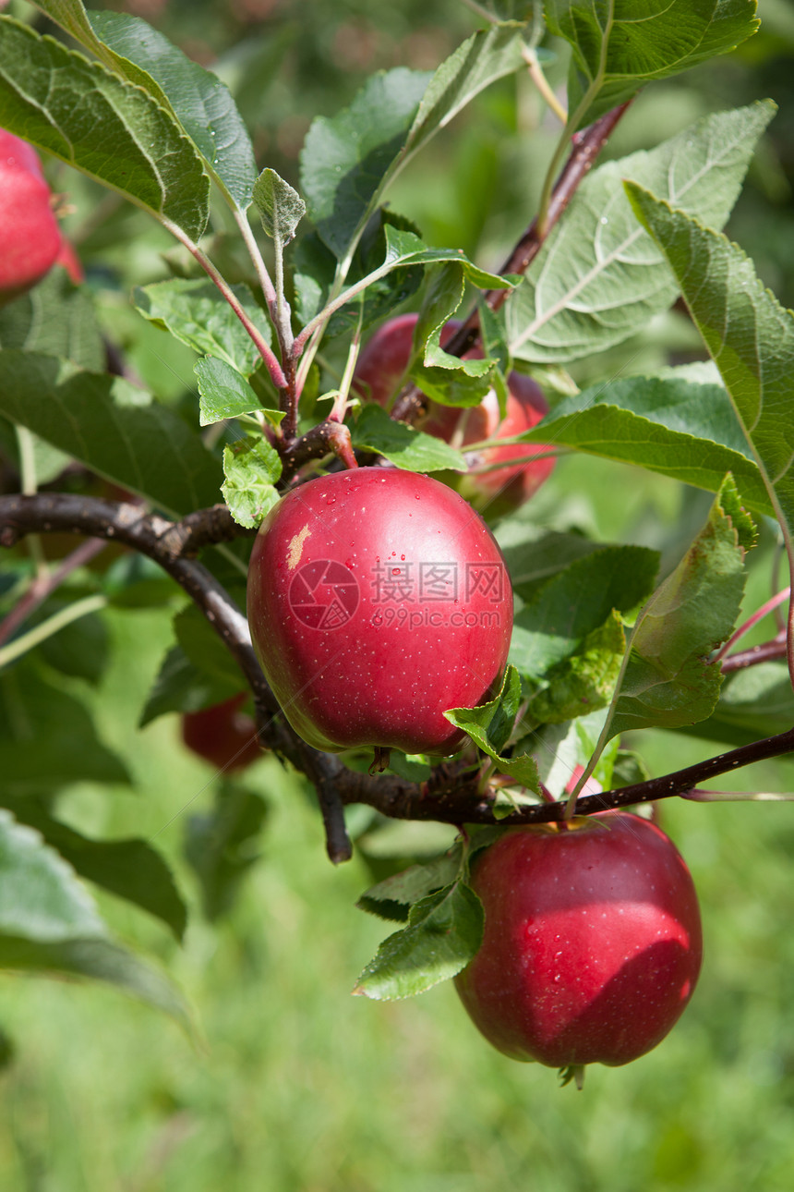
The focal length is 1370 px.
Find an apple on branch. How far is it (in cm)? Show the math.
Pixel: (378, 611)
Endpoints: (350, 469), (407, 751)
Apparent span = √((407 − 350)² + (751 − 469)²) = 288 px
Physical span ≈ 6.7 cm
Depth = focal length × physical span / apparent span = 1370 × 6.7 / 288 = 31.9 cm
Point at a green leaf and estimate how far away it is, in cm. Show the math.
Pixel: (619, 251)
Endpoints: (519, 357), (764, 102)
Apparent span = √((764 − 519)² + (357 − 102)²) = 354 px
Physical span ≈ 11.1 cm
Depth = focal length × physical span / apparent span = 1370 × 11.1 / 354 = 43.0 cm
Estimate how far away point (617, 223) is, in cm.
43.0
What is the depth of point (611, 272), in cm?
43.4
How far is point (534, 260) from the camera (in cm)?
42.7
